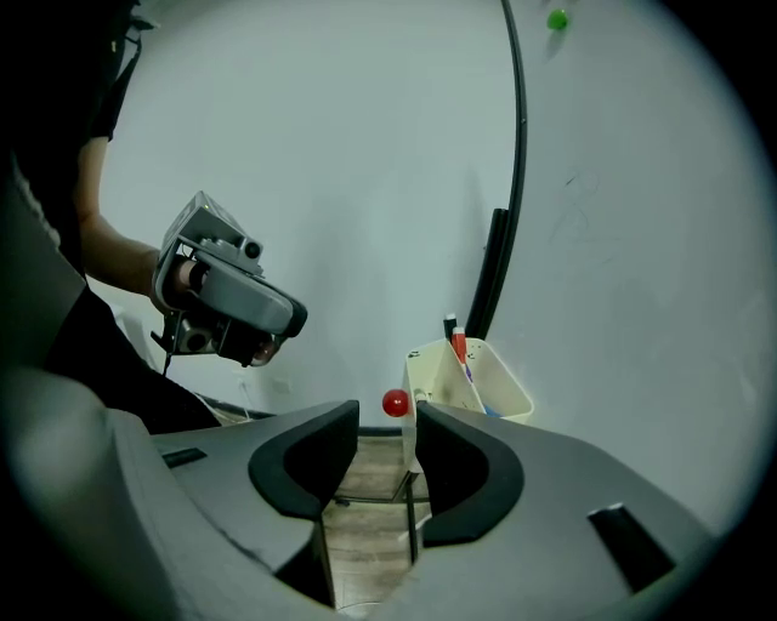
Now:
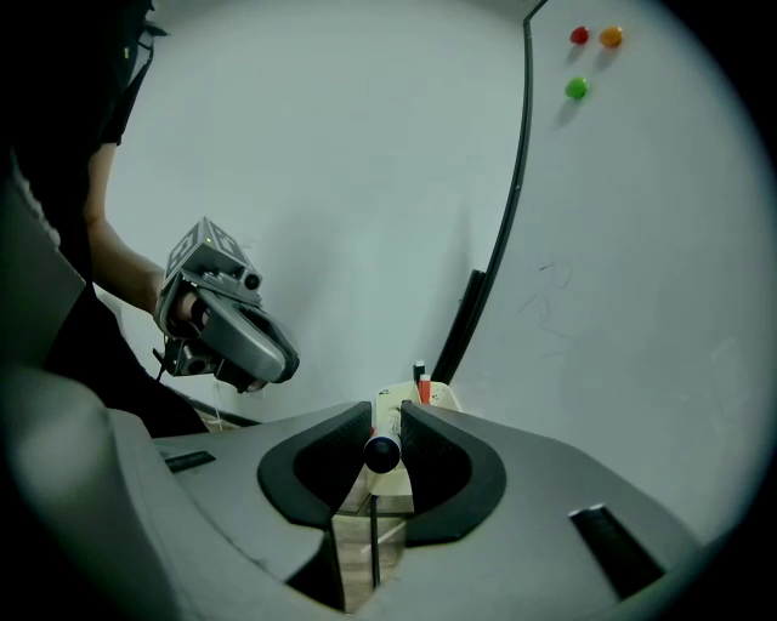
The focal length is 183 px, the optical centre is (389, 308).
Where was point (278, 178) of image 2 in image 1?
[277, 169]
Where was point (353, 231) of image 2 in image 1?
[360, 207]
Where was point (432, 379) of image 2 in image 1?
[466, 333]
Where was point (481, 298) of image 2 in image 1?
[508, 236]
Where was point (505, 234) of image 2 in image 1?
[521, 165]
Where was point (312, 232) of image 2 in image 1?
[319, 215]
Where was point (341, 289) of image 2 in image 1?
[356, 269]
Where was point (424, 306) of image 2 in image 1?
[443, 276]
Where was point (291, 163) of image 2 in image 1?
[288, 151]
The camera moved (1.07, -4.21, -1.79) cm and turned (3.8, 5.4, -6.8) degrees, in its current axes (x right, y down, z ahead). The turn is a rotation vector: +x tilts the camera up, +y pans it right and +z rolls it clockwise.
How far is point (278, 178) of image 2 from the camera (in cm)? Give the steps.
Match in image 1: (277, 169)
Lens distortion: too large to triangulate
Depth by eye ≈ 47.7 cm
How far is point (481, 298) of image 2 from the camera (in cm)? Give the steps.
Match in image 1: (508, 236)
Lens distortion: too large to triangulate
Depth by eye ≈ 21.3 cm
